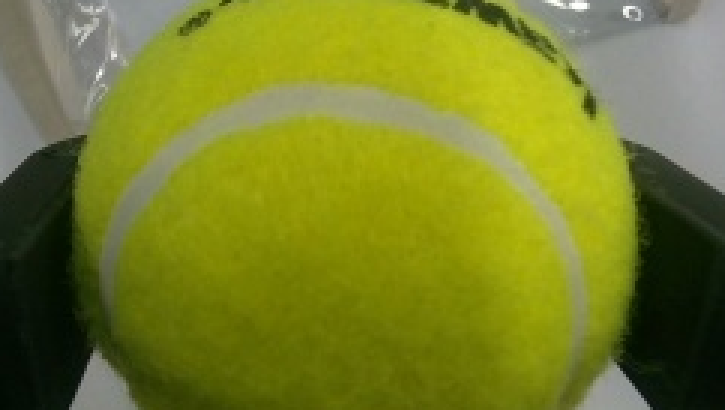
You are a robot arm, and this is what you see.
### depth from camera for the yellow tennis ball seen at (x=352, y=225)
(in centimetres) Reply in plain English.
Seen from the camera, the yellow tennis ball seen at (x=352, y=225) lies at a depth of 6.2 centimetres.

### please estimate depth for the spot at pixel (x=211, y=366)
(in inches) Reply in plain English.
The camera sees the spot at pixel (x=211, y=366) at a depth of 2.6 inches.

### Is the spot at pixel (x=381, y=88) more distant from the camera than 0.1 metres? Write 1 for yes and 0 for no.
0

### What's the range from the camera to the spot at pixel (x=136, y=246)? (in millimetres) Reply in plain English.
The spot at pixel (x=136, y=246) appears at a camera distance of 66 millimetres.

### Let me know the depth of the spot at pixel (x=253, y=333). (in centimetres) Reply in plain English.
In this image, the depth of the spot at pixel (x=253, y=333) is roughly 6.4 centimetres.

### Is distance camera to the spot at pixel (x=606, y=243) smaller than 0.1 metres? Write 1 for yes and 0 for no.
1

